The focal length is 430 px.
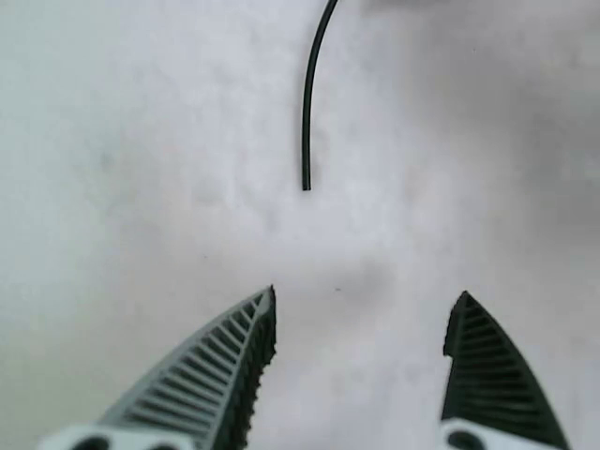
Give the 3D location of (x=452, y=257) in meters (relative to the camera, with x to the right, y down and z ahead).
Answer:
(0.054, 0.013, 0.142)

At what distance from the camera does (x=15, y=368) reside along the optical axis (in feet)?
0.570

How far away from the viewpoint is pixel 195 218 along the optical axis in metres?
0.161

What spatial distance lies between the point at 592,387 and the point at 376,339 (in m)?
0.067

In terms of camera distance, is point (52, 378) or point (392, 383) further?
point (52, 378)

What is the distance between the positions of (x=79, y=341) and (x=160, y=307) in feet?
0.123

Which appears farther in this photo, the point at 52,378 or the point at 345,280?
the point at 52,378

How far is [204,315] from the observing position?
158mm

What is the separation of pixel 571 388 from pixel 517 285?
0.035 meters

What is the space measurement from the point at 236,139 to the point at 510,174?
0.311 ft

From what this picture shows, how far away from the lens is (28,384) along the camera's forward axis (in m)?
0.172

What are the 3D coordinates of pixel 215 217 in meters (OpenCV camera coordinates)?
(-0.028, -0.001, 0.159)

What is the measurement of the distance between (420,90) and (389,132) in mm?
17

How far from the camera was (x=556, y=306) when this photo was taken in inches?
5.31

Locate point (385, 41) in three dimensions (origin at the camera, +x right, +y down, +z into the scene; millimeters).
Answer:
(33, -62, 149)

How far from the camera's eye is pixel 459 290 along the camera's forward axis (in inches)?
5.54

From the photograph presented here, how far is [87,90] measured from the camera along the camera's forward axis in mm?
172

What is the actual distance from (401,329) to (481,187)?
54 millimetres

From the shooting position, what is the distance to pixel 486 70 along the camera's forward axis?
5.57 inches

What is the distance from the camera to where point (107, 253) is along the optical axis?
167 mm

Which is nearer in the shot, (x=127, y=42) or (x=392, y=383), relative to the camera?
(x=392, y=383)
